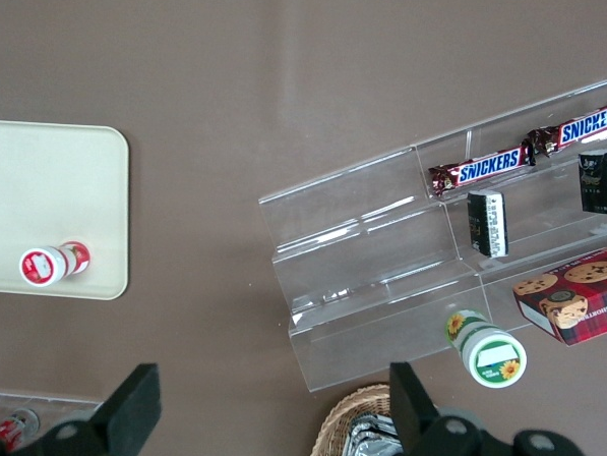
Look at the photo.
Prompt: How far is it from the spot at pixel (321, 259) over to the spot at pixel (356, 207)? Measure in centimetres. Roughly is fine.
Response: 9 centimetres.

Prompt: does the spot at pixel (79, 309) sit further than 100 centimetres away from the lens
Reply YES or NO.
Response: NO.

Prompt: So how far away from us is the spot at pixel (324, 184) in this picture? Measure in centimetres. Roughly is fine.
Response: 58 centimetres.

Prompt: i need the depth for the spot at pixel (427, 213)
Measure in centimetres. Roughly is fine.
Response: 58 centimetres.

